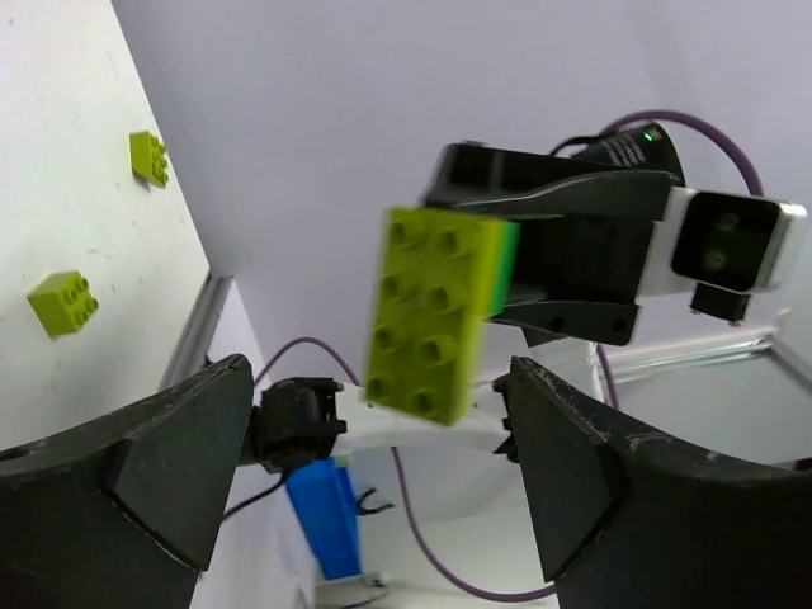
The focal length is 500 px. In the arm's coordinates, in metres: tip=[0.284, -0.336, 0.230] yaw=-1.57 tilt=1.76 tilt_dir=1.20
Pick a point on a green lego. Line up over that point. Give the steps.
Green lego: at (447, 259)
Spot straight below the gripper: (378, 365)
Offset right in the image ≈ -0.026 m, after correcting for the viewing angle (in raw pixels, the point is right of the landing spot)
Offset up in the image ≈ -0.008 m, after correcting for the viewing angle (in raw pixels, the point is above the landing spot)
Image right, in the arm's axes = (cos(yaw), sin(yaw)) = (cos(-1.57), sin(-1.57)) = (0.001, -1.000)
Image up, in the arm's axes = (-sin(yaw), cos(yaw)) = (1.000, 0.001)
Move = offset right × image right + offset up × image up = -0.026 × (0.001, -1.000) + (-0.008) × (1.000, 0.001) = (-0.008, 0.026) m
New position = tip + move = (0.284, -0.336) + (-0.008, 0.026) = (0.276, -0.310) m
Distance to move = √((-0.008)² + 0.026²) = 0.027 m
Lined up before moving (within 0.02 m)? 0.027 ≥ 0.02, so no
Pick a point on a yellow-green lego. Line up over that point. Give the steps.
Yellow-green lego: at (64, 303)
Spot straight below the gripper: (378, 365)
Offset right in the image ≈ -0.114 m
Offset up in the image ≈ 0.151 m
Image right, in the arm's axes = (cos(yaw), sin(yaw)) = (cos(-1.57), sin(-1.57)) = (0.001, -1.000)
Image up, in the arm's axes = (-sin(yaw), cos(yaw)) = (1.000, 0.001)
Move = offset right × image right + offset up × image up = -0.114 × (0.001, -1.000) + 0.151 × (1.000, 0.001) = (0.151, 0.114) m
New position = tip + move = (0.284, -0.336) + (0.151, 0.114) = (0.435, -0.222) m
Distance to move = √(0.151² + 0.114²) = 0.189 m
Lined up before moving (within 0.02 m)? 0.189 ≥ 0.02, so no
